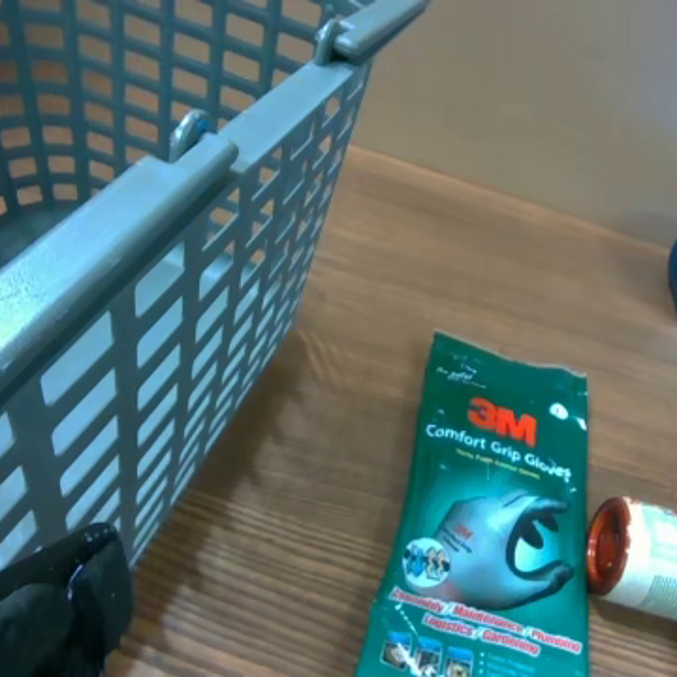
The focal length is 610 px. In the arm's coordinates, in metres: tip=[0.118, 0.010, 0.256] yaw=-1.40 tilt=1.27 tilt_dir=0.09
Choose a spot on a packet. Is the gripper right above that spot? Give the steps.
Packet: pixel (480, 604)
Where the gripper would land: below the picture
Offset right in the picture: about 0.101 m
Offset up in the picture: about 0.103 m
Picture right, in the arm's axes = (cos(yaw), sin(yaw)) = (cos(-1.40), sin(-1.40)) = (0.170, -0.985)
Picture up, in the arm's axes = (-sin(yaw), cos(yaw)) = (0.985, 0.170)
Move = offset right * picture right + offset up * picture up = 0.101 * (0.170, -0.985) + 0.103 * (0.985, 0.170) = (0.119, -0.082) m
Target = tip + move = (0.118, 0.010) + (0.119, -0.082) = (0.237, -0.072) m
Length of the move = sqrt(0.119^2 + (-0.082)^2) = 0.145 m
Lined up (within 0.02 m)? 0.145 >= 0.02, so no
